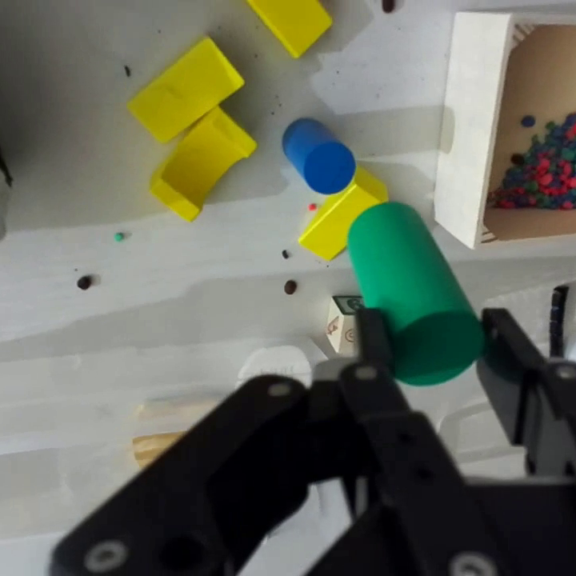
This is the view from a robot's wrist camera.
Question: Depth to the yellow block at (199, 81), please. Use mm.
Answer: Roughly 316 mm from the viewpoint.

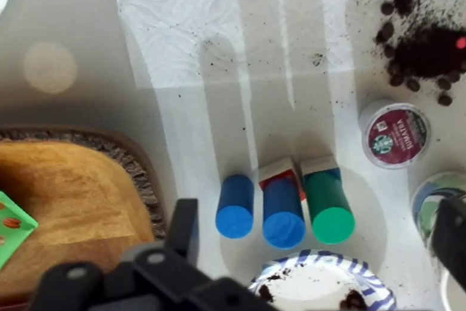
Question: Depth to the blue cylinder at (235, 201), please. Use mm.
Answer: Roughly 332 mm from the viewpoint.

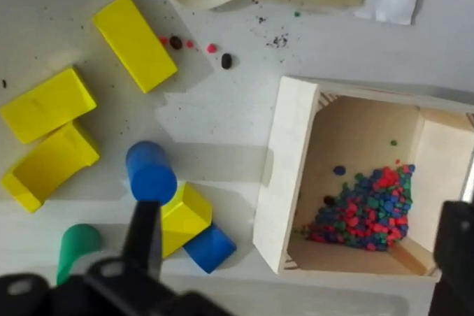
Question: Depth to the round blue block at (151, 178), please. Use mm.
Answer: Roughly 320 mm from the viewpoint.

